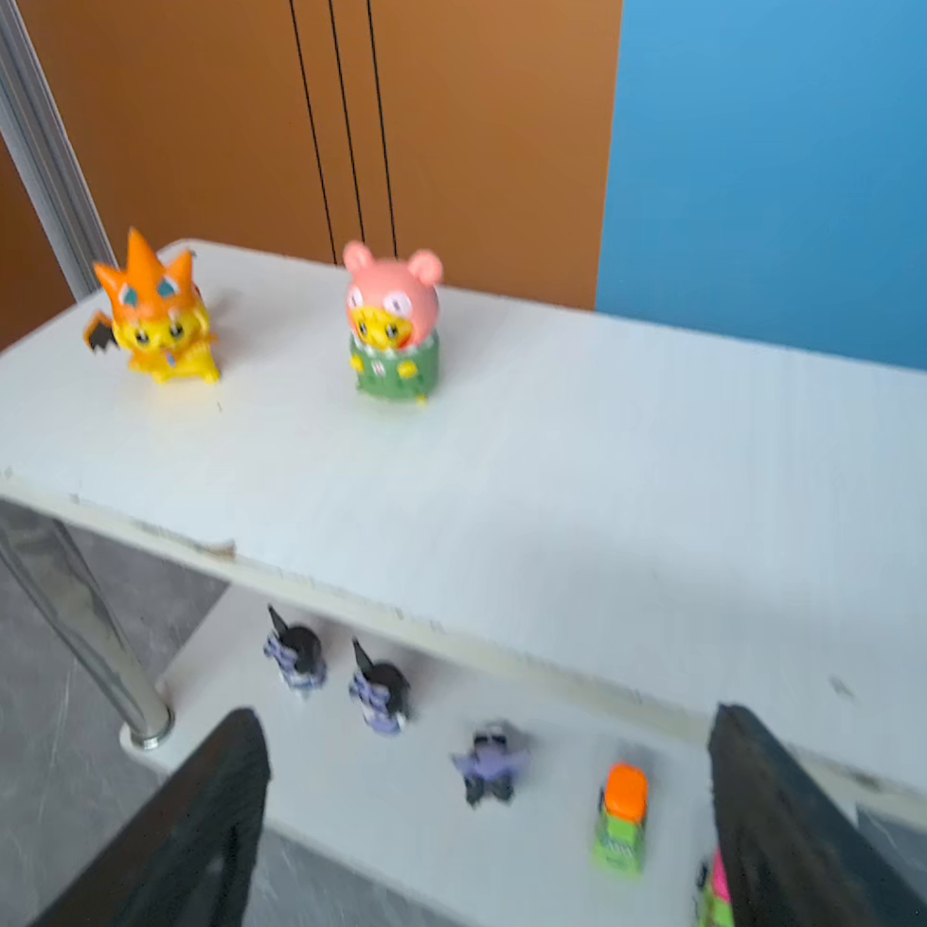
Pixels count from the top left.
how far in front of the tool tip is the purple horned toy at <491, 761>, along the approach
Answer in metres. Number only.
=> 0.205
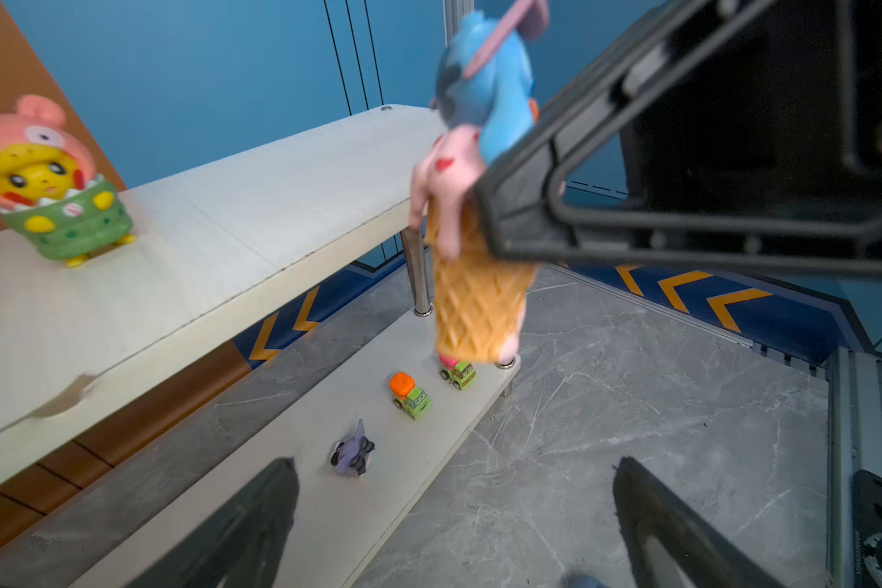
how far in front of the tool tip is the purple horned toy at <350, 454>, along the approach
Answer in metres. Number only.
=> 0.168
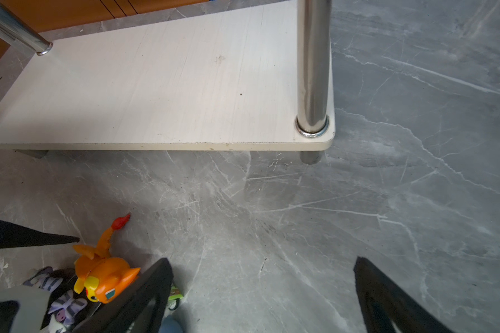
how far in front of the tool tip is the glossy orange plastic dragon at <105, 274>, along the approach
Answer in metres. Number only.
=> 0.060
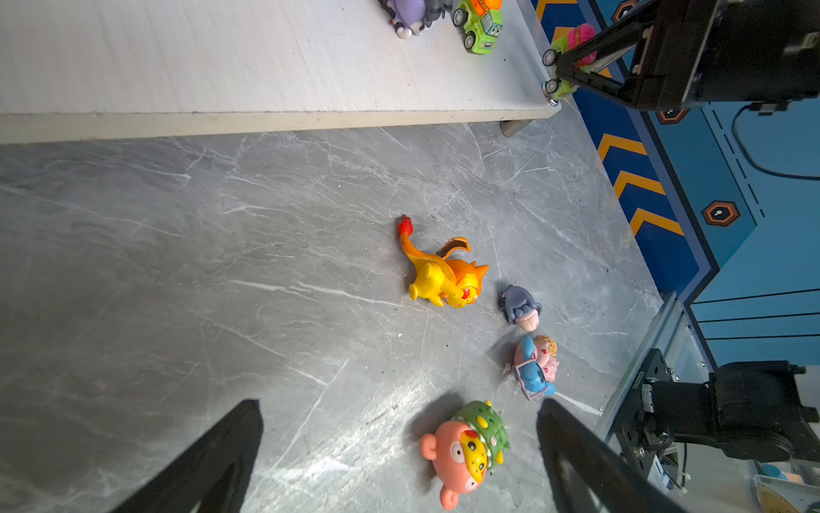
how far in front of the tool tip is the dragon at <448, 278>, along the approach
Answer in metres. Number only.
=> 0.130
